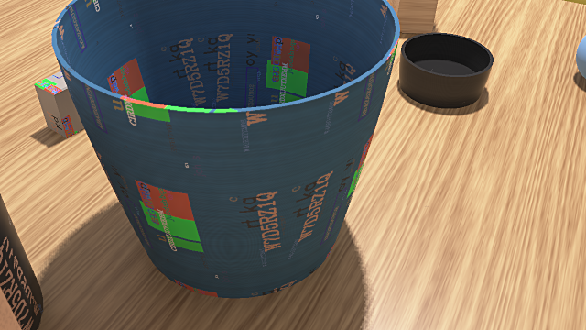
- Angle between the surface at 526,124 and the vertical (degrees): 90°
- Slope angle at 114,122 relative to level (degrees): 86°
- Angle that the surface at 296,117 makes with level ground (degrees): 86°
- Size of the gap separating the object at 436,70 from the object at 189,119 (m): 0.099 m
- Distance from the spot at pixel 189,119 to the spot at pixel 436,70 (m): 0.270 m
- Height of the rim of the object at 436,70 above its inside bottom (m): 0.019 m
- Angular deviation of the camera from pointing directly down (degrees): 50°
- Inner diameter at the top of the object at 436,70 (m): 0.057 m
